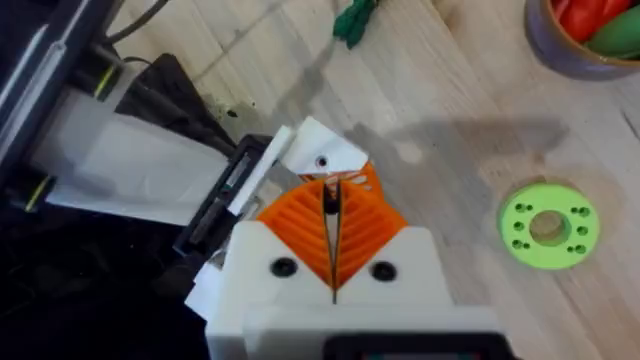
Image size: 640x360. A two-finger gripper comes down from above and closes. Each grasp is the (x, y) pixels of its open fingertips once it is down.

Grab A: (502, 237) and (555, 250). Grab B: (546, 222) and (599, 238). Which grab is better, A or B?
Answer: B

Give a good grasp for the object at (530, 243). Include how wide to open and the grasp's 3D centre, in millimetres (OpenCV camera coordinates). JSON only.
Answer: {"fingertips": [[506, 260], [542, 224]], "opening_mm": 53, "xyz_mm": [213, 72, 390]}

